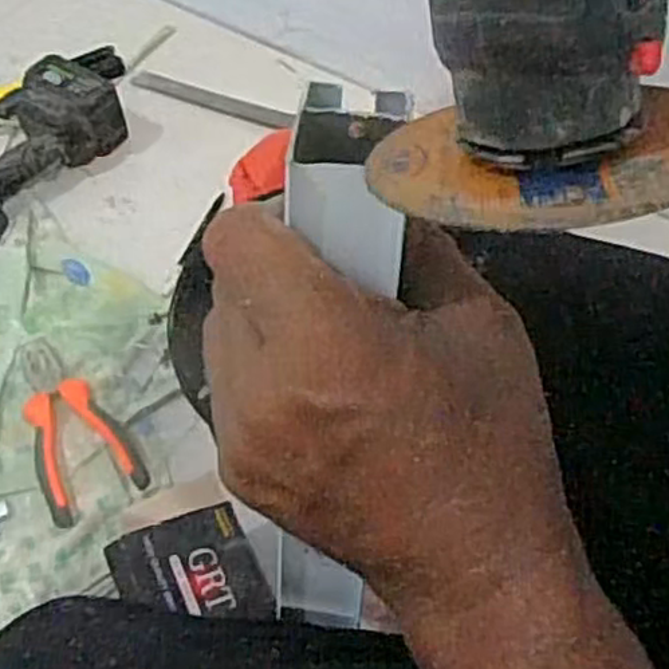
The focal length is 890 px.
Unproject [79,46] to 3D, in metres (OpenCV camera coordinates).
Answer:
(-0.326, -0.368, 1.123)

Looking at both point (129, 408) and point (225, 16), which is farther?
point (225, 16)

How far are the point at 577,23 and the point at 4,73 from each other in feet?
3.420

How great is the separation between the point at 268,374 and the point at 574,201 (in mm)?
94

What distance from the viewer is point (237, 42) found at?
3.661 ft

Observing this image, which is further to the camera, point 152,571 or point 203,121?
point 203,121

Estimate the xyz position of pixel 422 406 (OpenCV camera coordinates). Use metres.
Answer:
(0.024, 0.020, 0.241)

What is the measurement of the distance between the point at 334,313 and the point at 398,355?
2.1 centimetres

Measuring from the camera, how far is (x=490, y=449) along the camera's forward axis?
24.5 centimetres

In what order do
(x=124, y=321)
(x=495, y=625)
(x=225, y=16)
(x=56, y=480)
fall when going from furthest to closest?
(x=225, y=16), (x=124, y=321), (x=56, y=480), (x=495, y=625)

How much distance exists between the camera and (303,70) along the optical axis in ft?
3.599

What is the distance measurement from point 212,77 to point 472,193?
94.1 cm

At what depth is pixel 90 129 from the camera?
0.956 metres

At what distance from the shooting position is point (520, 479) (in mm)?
246

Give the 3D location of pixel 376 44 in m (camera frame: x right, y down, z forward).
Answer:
(0.049, -0.345, 1.066)

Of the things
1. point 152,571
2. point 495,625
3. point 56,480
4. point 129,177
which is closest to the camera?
point 495,625

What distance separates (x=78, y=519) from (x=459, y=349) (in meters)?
0.582

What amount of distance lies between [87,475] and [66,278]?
0.728 feet

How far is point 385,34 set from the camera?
1.056 metres

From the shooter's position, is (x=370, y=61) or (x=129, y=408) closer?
(x=129, y=408)

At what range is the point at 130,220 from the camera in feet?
3.161

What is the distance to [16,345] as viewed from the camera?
0.847m

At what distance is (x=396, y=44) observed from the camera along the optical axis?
1.056 meters
